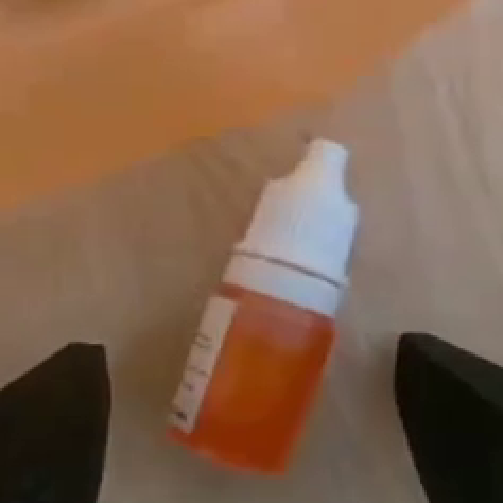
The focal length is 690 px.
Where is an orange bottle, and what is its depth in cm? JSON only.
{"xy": [264, 334], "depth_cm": 9.8}
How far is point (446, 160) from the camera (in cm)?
11.0
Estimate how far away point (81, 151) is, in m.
0.11
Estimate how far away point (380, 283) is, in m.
0.11
